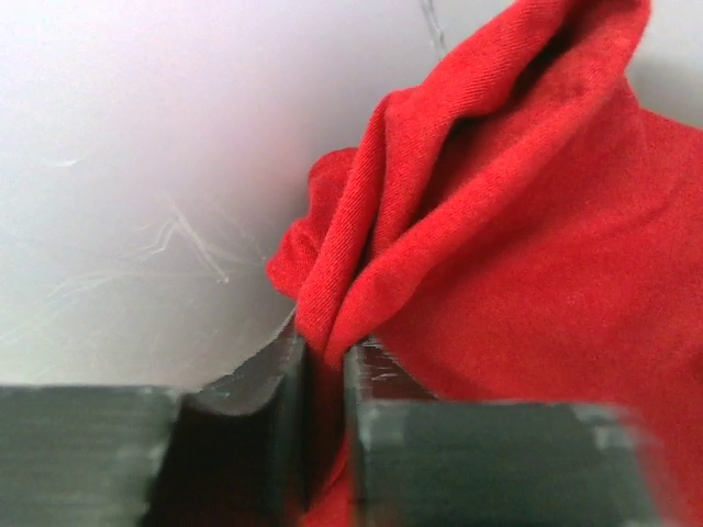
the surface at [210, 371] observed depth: 19.3 cm
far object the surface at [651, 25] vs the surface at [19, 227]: the surface at [651, 25]
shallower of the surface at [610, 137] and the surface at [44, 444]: the surface at [44, 444]
